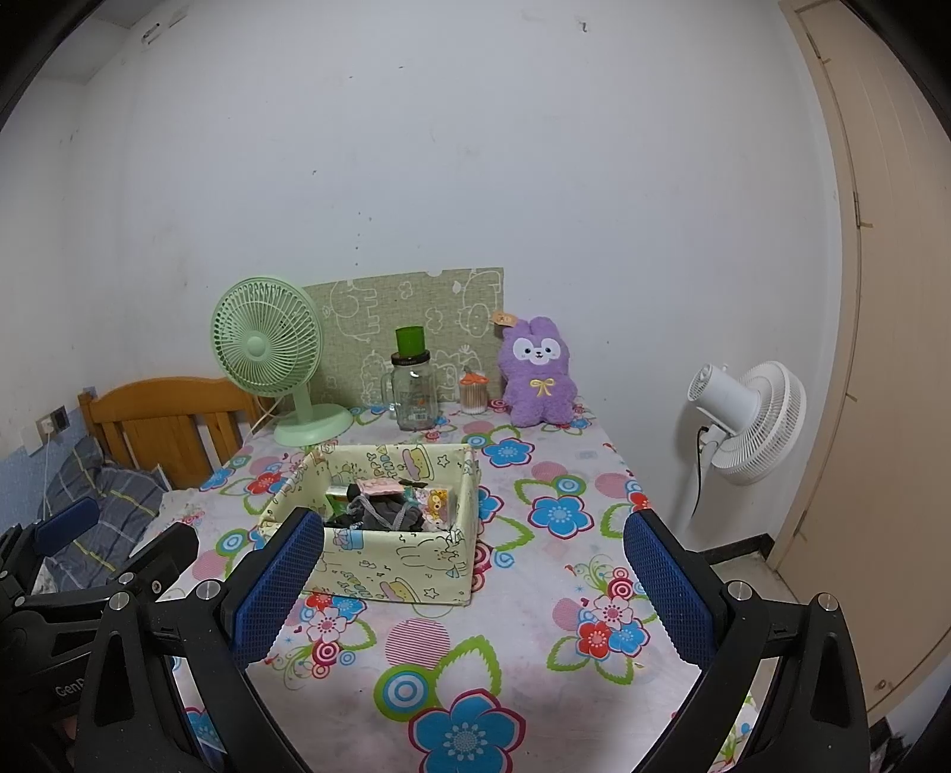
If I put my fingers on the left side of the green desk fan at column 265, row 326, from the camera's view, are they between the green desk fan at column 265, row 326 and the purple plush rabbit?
no
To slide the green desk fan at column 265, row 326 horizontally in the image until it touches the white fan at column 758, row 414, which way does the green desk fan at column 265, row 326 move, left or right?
right
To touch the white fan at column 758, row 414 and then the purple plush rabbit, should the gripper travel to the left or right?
left
